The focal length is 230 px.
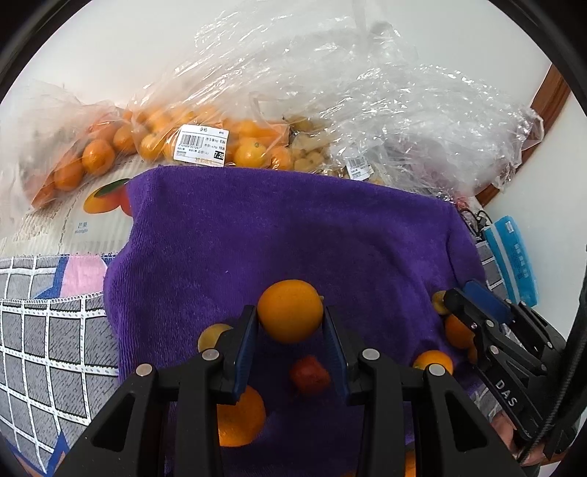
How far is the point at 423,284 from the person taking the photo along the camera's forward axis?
19.3cm

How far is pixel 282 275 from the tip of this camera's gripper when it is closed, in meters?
0.038

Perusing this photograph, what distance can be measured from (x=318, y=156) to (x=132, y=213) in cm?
17.2

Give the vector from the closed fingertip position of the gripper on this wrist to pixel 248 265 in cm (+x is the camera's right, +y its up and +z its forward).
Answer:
(-2.9, 2.7, 2.8)

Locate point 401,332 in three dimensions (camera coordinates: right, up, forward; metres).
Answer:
(0.092, -0.064, 0.161)

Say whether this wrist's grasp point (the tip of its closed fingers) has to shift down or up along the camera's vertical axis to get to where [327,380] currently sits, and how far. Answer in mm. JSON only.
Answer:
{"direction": "down", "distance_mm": 38}

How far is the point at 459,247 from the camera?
0.711ft

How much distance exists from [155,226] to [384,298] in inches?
7.08

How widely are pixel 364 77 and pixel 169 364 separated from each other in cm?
28.6

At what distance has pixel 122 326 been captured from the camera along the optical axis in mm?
88

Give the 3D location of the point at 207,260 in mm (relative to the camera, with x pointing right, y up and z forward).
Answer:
(-56, -4, 147)

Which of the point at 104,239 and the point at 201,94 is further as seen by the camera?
the point at 201,94

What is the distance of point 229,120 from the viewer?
18.1 cm

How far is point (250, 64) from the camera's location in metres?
0.150

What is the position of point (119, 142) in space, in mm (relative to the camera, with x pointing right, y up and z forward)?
(-185, 122, 171)

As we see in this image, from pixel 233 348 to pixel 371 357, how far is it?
0.173 feet

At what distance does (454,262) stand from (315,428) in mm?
232

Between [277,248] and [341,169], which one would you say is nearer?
[277,248]

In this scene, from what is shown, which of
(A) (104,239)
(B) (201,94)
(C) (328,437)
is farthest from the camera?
(B) (201,94)

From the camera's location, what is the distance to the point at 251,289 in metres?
0.151

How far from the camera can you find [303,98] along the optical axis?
188 mm

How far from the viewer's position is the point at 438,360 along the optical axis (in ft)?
0.423

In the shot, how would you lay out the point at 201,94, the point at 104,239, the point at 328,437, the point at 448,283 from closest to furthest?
the point at 328,437 → the point at 104,239 → the point at 201,94 → the point at 448,283

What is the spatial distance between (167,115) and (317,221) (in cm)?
18.2

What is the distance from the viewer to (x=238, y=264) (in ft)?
0.513

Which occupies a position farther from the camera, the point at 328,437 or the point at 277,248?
the point at 277,248

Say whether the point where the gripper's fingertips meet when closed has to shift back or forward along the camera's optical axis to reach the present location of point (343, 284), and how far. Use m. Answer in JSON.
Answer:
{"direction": "forward", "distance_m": 0.041}
